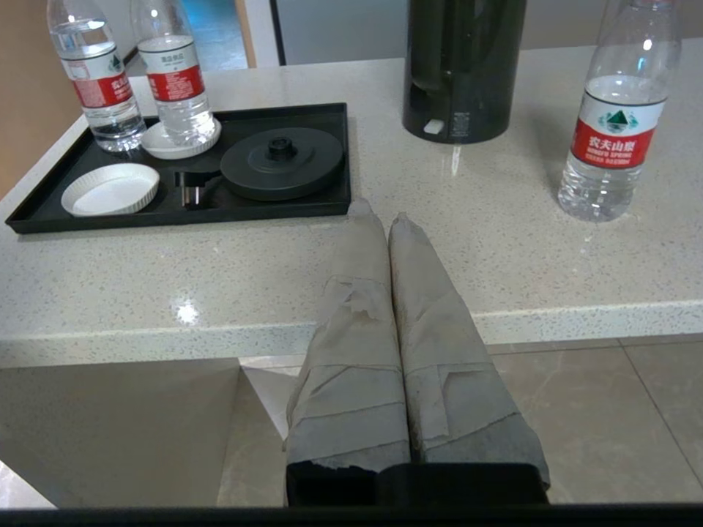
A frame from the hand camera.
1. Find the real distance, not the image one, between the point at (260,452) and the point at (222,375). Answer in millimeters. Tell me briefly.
Roughly 208 millimeters in a straight line.
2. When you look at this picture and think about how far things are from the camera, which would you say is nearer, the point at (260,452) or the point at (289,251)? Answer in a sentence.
The point at (289,251) is closest.
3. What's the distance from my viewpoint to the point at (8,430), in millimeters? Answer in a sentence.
I'd say 469 millimeters.
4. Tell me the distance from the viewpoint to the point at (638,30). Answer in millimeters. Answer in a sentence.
The camera is 320 millimeters from the point at (638,30).
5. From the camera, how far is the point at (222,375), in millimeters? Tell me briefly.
Roughly 1131 millimeters.
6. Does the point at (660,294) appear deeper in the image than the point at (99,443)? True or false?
False.
